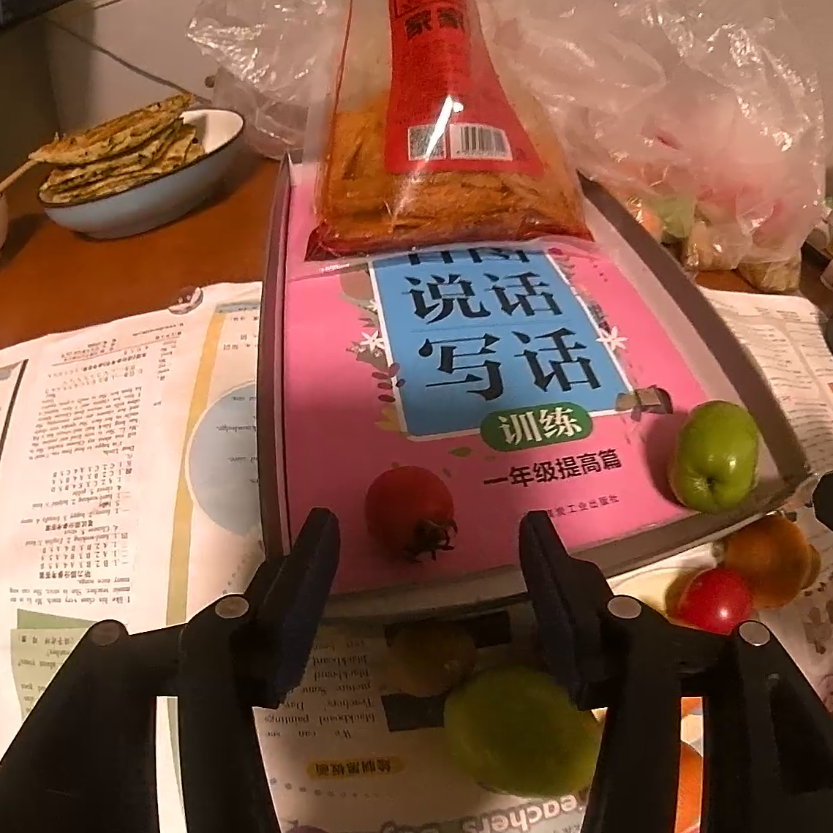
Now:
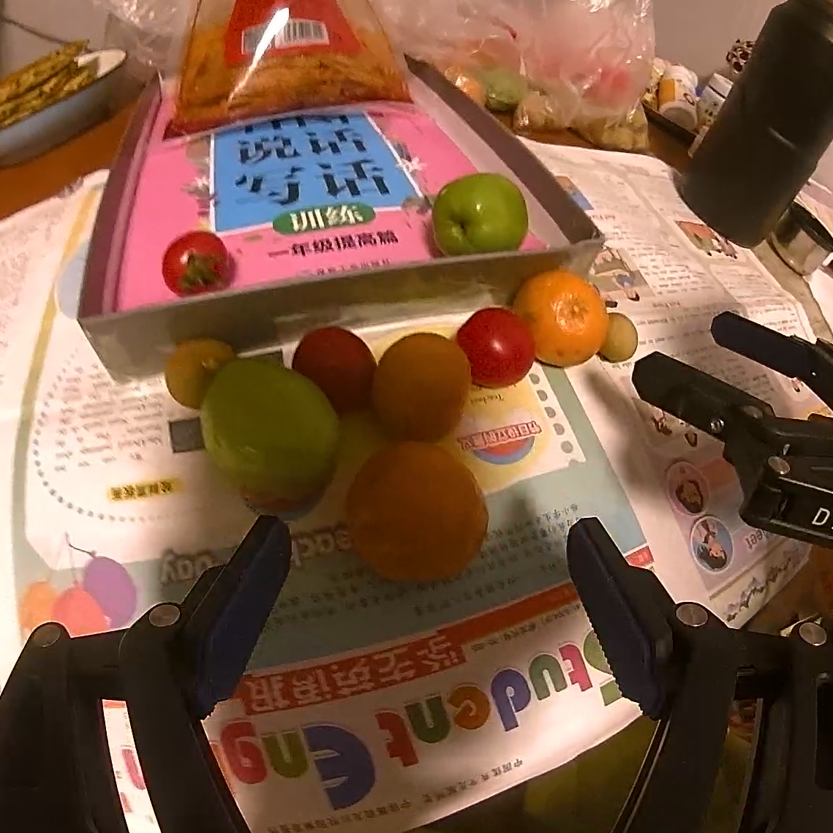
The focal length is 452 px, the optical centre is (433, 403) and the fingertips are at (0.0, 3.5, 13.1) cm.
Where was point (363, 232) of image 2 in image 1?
[585, 453]
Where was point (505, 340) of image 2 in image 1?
[732, 606]
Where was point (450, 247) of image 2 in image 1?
[689, 498]
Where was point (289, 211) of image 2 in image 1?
[498, 412]
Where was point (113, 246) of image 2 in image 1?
[276, 437]
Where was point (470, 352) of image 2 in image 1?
[700, 622]
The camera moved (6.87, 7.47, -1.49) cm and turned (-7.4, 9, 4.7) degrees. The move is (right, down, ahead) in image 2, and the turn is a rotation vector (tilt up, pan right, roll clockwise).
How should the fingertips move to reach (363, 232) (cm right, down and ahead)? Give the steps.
In image 1: (585, 453)
Lens distortion: too large to triangulate
Depth by eye ≈ 20.5 cm
Right of the camera ≈ -3.4 cm
Down from the camera ≈ -8.2 cm
Offset = (right, down, depth) - fingertips = (-3.4, -8.2, 20.5) - (0.0, 3.5, 13.1) = (-3.4, -11.7, 7.4) cm
Between the fingers? no
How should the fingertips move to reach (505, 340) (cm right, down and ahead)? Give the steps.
In image 1: (732, 606)
Lens distortion: too large to triangulate
Depth by eye ≈ 16.7 cm
Right of the camera = (x - centre x) · depth / focal length = (505 - 433) · 16.7 / 452 = 2.7 cm
Down from the camera = (y - centre y) · depth / focal length = (340 - 403) · 16.7 / 452 = -2.3 cm
Offset = (right, down, depth) - fingertips = (2.7, -2.3, 16.7) - (0.0, 3.5, 13.1) = (2.7, -5.8, 3.6) cm
Between the fingers? no
